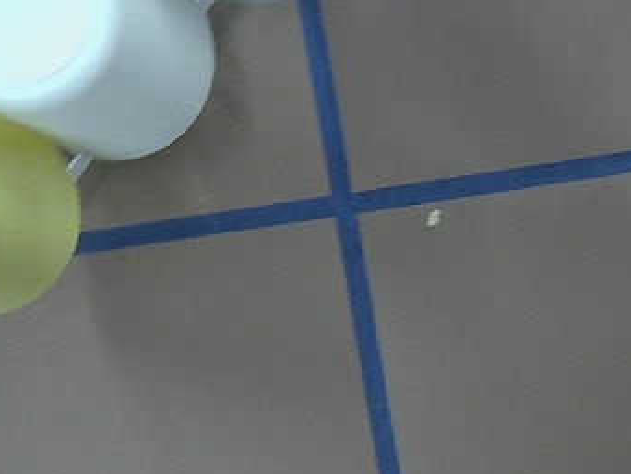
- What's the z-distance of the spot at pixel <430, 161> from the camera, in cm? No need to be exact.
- 39 cm.
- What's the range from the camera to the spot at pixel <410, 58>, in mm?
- 390 mm.
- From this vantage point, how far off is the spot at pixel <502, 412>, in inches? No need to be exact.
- 15 in.
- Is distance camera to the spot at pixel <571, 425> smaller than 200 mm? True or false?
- False.
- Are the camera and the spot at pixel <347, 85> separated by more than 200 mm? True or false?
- True.
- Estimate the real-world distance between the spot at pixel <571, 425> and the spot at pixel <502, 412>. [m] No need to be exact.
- 0.03 m.
